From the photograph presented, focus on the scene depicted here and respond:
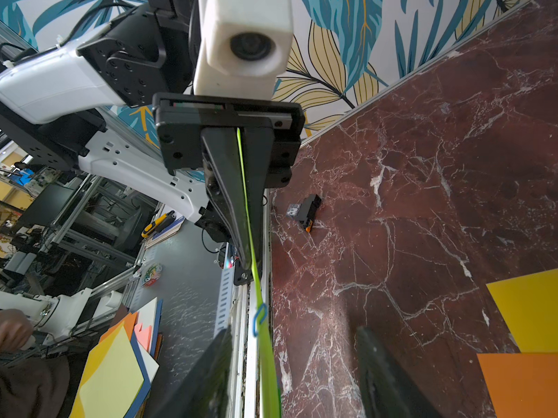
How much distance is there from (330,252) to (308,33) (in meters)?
0.46

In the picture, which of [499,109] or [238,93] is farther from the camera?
[499,109]

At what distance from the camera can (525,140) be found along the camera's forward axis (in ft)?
1.02

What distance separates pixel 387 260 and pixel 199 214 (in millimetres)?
326

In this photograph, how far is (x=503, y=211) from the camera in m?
0.29

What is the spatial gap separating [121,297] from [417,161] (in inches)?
35.15

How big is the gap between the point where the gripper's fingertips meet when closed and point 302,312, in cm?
32.1

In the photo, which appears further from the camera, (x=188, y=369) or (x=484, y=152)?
(x=188, y=369)

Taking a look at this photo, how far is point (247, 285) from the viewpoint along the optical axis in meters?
0.50

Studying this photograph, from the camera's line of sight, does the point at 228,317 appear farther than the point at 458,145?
Yes

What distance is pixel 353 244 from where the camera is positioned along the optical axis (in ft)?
1.31

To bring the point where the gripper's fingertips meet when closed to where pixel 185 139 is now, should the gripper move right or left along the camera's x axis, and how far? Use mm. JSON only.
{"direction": "left", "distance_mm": 66}

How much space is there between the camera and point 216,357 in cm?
7.9

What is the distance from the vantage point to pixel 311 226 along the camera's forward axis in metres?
0.47

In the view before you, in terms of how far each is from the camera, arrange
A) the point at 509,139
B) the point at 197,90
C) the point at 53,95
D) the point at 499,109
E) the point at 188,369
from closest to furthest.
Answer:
the point at 197,90
the point at 53,95
the point at 509,139
the point at 499,109
the point at 188,369

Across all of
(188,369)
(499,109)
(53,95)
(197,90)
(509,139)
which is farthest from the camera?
(188,369)

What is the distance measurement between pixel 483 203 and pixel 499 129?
129 millimetres

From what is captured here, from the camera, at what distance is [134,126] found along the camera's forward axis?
2.297 ft

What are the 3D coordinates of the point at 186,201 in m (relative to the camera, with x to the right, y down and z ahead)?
(-0.164, -0.012, 0.431)

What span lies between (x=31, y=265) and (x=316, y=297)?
8.770 feet

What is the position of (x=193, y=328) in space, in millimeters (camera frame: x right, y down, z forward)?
(-185, 242, 527)

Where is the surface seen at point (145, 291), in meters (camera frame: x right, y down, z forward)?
(-0.392, 0.226, 0.725)

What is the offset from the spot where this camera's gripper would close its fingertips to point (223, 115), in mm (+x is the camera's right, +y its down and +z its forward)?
(-42, -105, 55)

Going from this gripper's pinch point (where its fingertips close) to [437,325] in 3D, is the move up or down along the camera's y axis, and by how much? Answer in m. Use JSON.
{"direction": "down", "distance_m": 0.083}

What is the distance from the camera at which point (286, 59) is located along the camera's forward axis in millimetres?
105

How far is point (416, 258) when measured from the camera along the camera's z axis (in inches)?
12.84

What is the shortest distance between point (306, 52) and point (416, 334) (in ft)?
1.91
